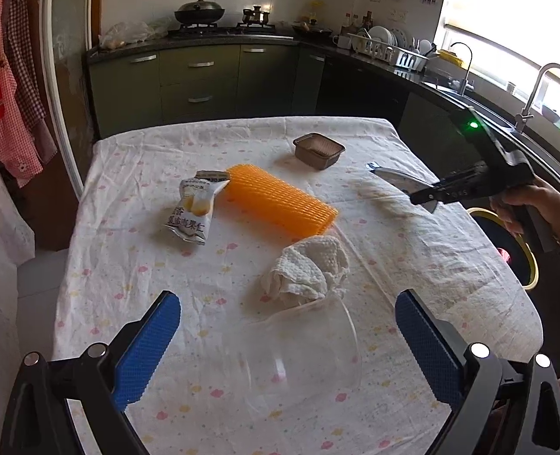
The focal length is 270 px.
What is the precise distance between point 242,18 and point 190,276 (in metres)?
1.981

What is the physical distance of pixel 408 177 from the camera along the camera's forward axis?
345mm

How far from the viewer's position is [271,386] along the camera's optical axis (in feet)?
0.600

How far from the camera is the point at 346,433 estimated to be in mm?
157

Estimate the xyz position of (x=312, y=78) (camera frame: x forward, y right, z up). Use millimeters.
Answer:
(1397, 190, 880)

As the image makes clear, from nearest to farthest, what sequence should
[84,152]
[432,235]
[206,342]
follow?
[206,342], [432,235], [84,152]

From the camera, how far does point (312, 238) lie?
0.874 feet

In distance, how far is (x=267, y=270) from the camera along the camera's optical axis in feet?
0.861

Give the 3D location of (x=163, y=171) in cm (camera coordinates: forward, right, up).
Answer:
(35.7, -17.0, 8.0)

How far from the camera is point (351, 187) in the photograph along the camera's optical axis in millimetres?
381

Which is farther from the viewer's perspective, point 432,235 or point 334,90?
point 334,90

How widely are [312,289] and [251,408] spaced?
115 mm

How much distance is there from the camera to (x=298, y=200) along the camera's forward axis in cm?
30.2

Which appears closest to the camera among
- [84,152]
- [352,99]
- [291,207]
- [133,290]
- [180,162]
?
[133,290]

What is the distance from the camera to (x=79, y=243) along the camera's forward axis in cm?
24.5

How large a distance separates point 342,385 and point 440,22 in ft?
5.873

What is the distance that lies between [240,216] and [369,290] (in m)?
0.167

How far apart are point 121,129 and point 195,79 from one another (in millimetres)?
514

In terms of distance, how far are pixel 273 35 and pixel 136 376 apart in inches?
69.98

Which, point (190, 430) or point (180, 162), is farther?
point (180, 162)

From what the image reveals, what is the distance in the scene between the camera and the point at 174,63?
3.795ft

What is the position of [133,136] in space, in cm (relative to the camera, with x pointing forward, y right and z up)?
(37.7, -24.5, 14.9)

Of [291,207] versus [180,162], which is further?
[180,162]
